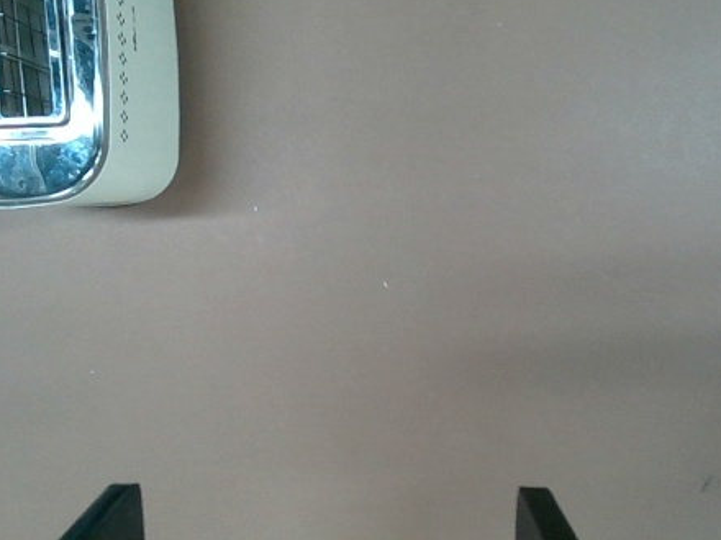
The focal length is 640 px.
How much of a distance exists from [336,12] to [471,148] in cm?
17.2

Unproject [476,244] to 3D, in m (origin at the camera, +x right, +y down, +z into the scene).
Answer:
(0.108, -0.023, 0.593)

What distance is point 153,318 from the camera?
61.0 cm

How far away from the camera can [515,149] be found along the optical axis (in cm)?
58.3

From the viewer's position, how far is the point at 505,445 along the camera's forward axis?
61.1cm

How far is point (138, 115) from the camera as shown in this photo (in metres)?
0.483

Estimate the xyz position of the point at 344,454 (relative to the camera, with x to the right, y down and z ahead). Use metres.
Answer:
(-0.015, 0.180, 0.616)

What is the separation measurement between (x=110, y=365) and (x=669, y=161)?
0.562m

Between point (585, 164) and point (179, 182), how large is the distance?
37.6 centimetres

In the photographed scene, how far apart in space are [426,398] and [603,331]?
0.589 ft

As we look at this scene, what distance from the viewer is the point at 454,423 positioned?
2.002 ft

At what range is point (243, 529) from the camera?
0.627 m

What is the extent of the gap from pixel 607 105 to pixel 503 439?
0.328m

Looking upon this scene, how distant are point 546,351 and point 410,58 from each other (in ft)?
0.986

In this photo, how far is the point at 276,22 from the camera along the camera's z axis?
579 millimetres

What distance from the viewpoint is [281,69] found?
58.3cm

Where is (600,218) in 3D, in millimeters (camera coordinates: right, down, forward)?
(223, -48, 587)

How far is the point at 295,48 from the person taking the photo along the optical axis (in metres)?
0.581
